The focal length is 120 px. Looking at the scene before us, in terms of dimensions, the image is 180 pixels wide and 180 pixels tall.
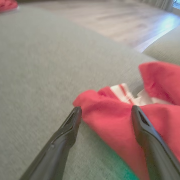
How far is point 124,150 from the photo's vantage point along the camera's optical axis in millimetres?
86

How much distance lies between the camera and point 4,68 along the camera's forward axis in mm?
178

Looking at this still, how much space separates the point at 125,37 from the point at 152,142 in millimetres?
1465

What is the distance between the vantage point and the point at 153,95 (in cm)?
13.4

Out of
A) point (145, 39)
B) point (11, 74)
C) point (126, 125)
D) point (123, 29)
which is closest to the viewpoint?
point (126, 125)

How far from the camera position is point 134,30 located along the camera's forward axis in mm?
1566

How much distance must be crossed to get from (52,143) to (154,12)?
135.80 inches

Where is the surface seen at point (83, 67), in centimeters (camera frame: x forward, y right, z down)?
(19.6, -0.9, -3.5)

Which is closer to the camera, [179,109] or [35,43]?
[179,109]

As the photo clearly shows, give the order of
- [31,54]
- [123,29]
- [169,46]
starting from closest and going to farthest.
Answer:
[31,54]
[169,46]
[123,29]

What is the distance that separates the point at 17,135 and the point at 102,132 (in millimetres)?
76

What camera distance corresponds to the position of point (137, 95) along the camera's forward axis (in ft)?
0.471

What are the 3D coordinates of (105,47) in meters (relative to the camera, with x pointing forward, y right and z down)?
(0.270, 0.034, -0.092)

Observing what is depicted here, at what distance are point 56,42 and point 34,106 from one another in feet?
0.510

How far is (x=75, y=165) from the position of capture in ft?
0.313

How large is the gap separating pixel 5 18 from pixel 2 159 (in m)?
0.351

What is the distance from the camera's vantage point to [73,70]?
0.613 ft

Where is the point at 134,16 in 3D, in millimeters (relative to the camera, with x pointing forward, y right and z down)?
(2097, 763, -1252)

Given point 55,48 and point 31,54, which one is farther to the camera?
point 55,48

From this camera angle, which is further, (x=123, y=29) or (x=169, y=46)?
(x=123, y=29)

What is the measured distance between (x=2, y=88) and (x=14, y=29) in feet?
0.601

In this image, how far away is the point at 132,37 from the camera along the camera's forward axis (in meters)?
1.392

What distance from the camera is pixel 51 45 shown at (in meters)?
0.239
